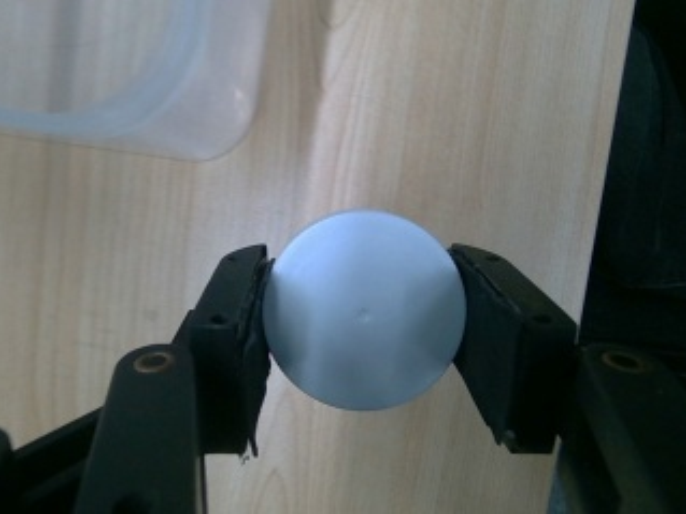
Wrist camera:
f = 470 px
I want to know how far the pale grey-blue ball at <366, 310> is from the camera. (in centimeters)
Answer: The estimated depth of the pale grey-blue ball at <366, 310> from the camera is 8.5 cm.
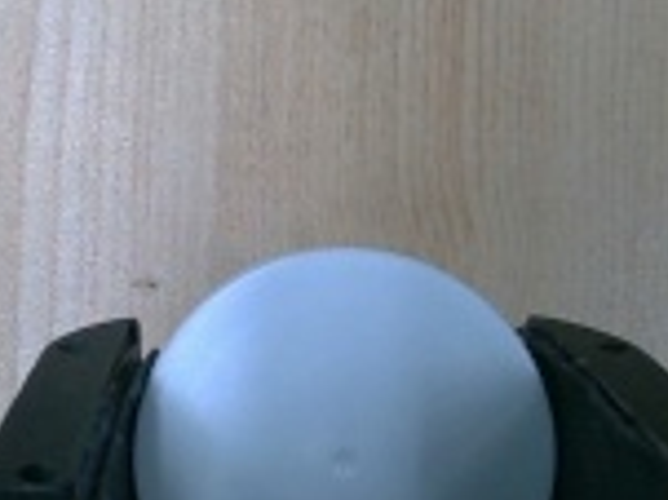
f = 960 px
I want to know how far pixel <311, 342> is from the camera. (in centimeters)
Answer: The estimated depth of pixel <311, 342> from the camera is 8.4 cm.
